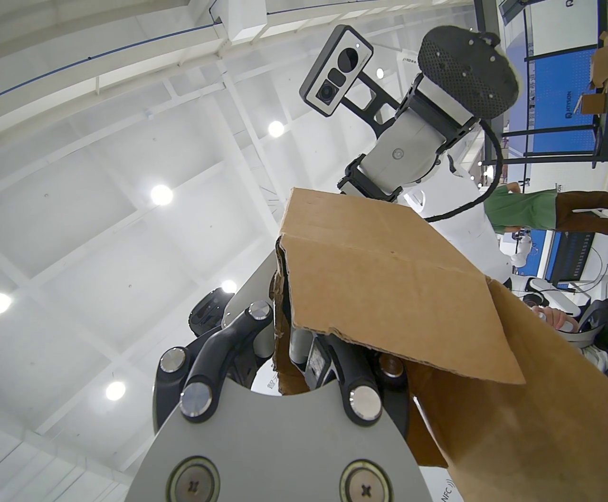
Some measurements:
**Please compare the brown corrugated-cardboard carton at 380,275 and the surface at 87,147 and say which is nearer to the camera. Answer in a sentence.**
The brown corrugated-cardboard carton at 380,275 is nearer the lens.

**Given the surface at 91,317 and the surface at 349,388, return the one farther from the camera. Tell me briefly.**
the surface at 91,317

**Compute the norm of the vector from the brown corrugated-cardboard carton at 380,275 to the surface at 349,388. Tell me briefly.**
Close to 0.04 meters.

